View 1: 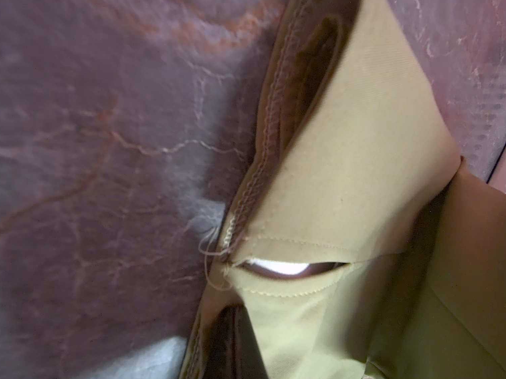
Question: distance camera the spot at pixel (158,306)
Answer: Around 76 millimetres

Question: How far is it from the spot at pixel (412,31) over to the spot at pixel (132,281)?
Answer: Around 168 millimetres

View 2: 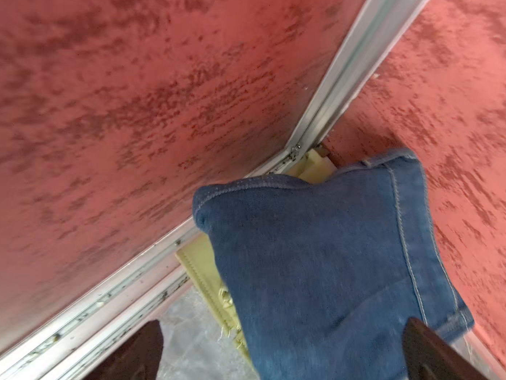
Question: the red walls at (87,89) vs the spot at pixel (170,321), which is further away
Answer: The spot at pixel (170,321)

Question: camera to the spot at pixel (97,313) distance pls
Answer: Around 274 millimetres

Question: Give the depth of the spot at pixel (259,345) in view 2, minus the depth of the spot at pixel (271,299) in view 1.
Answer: 74 millimetres

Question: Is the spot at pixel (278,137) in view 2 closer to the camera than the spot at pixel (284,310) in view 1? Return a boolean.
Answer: False

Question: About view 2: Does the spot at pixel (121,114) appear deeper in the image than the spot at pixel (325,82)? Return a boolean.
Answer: False

